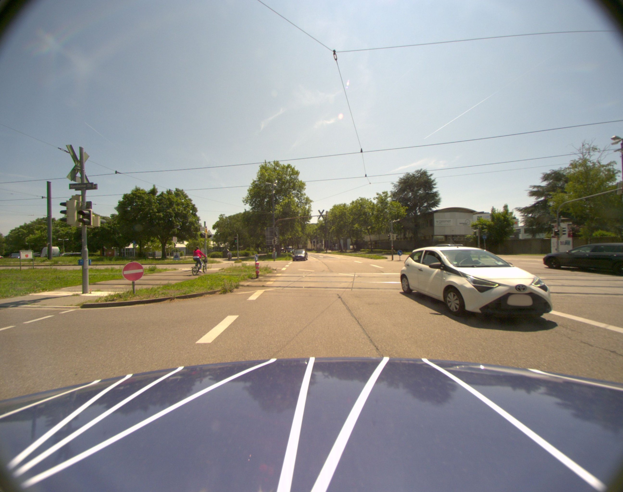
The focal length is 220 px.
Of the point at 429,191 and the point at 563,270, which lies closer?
the point at 563,270

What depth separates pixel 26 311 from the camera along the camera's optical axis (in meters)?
6.21

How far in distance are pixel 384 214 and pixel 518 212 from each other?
125 feet

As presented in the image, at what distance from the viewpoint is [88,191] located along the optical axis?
7.61 metres

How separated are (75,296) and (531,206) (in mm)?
75986

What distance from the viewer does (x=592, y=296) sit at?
260 inches

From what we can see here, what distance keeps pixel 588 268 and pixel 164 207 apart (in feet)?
147

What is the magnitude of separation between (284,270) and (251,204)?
2922 centimetres

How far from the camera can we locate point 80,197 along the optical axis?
7699 millimetres

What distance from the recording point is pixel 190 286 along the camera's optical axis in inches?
349

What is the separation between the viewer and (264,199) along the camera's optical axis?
4125cm

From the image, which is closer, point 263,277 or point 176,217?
point 263,277

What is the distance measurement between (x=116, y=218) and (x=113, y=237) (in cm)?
769

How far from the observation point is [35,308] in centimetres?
657

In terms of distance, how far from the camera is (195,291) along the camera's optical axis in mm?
8197

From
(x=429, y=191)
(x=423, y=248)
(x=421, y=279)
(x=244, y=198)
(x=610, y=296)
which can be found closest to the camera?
(x=421, y=279)

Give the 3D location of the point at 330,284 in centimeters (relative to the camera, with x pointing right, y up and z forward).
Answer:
(79, -161, 979)

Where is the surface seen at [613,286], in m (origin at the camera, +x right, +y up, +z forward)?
(11.15, -1.42, 8.10)

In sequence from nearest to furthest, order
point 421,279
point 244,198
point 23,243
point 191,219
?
1. point 421,279
2. point 191,219
3. point 244,198
4. point 23,243

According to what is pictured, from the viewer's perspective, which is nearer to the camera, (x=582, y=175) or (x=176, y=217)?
(x=582, y=175)

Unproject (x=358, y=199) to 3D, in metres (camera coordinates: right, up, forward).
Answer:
(11.79, 12.44, 56.05)

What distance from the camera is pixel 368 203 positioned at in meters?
45.9

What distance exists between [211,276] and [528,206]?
236ft
